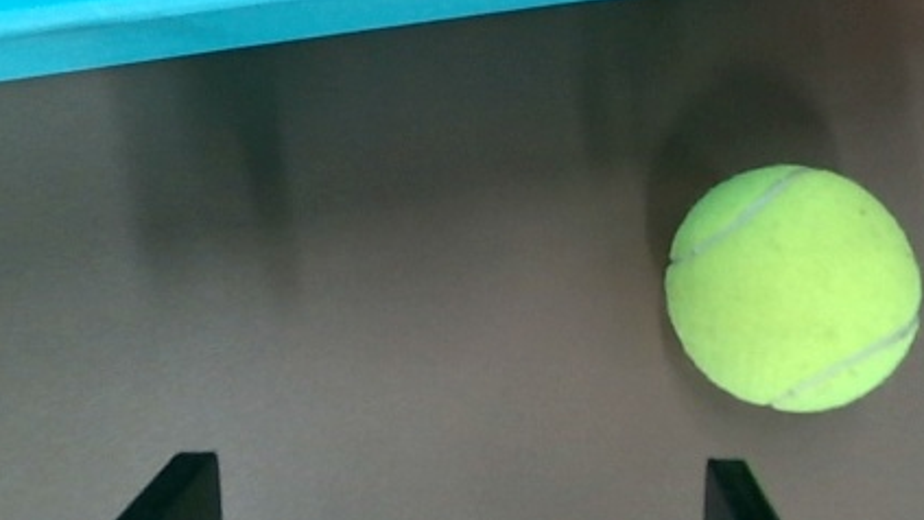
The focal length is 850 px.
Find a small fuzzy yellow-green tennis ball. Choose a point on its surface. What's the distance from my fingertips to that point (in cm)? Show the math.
Where the fingertips would meet: pixel (469, 479), depth: about 16.4 cm
Small fuzzy yellow-green tennis ball: pixel (794, 287), depth: about 21.1 cm
Ahead = object depth - fingertip depth = 21.1 - 16.4 = 4.7 cm
Right of the fingertips: about 7.8 cm
Down from the fingertips: about -3.1 cm
Total distance = sqrt(ahead^2 + right^2 + down^2) = sqrt(4.7^2 + 7.8^2 + (-3.1)^2) = 9.6 cm
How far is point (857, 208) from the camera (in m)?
0.22
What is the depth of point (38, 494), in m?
0.22
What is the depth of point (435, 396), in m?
0.24
